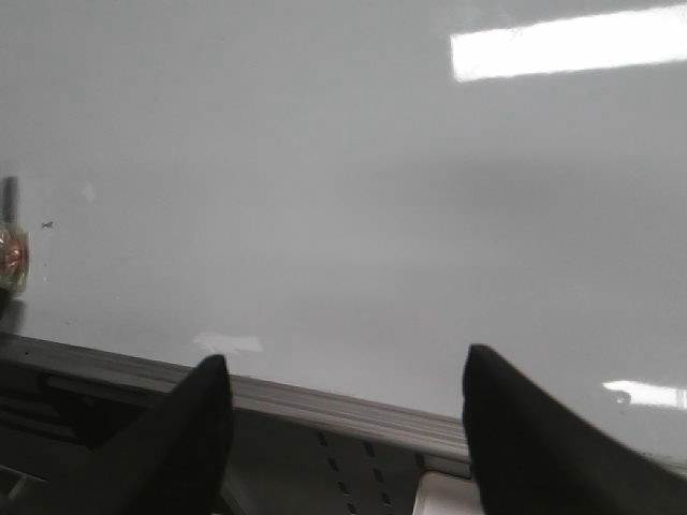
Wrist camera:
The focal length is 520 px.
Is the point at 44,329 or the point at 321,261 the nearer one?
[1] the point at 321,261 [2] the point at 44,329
[1]
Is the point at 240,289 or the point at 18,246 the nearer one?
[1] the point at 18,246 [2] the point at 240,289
[2]
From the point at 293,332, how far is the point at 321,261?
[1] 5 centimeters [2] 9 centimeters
[1]
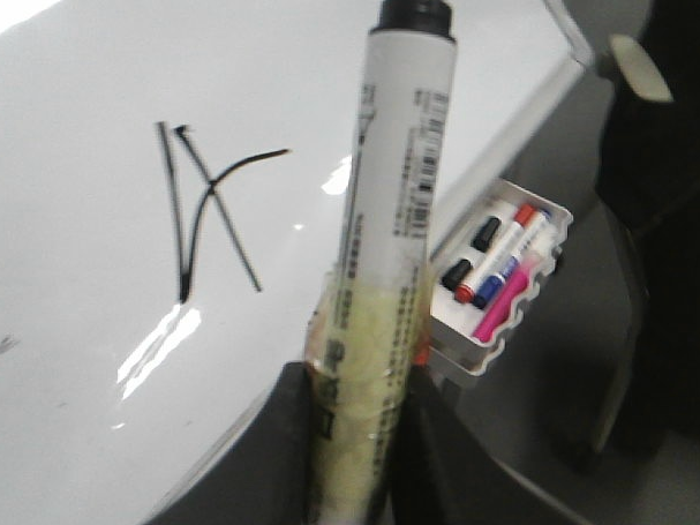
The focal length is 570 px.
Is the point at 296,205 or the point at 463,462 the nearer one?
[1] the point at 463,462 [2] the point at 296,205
[1]
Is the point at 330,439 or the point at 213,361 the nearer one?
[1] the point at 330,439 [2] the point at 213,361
[1]
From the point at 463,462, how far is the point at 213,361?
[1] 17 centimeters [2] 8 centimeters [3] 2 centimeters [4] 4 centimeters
[1]
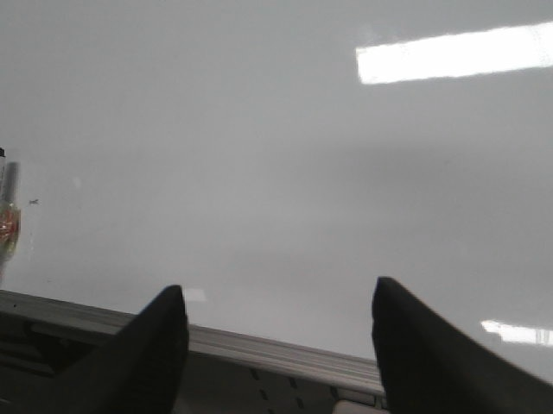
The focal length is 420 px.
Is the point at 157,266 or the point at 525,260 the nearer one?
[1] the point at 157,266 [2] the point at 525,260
[2]
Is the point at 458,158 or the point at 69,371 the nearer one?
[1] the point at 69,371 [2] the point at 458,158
[1]
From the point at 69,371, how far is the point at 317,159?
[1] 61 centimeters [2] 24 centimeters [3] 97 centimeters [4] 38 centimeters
[2]
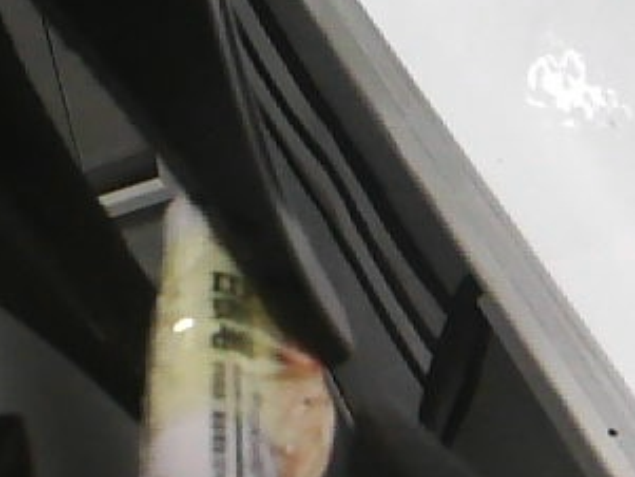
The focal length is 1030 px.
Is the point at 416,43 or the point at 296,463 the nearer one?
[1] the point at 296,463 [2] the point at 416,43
[1]
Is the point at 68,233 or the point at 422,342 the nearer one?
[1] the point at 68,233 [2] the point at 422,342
[1]
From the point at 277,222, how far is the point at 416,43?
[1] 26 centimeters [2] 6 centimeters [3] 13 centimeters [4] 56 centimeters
[1]
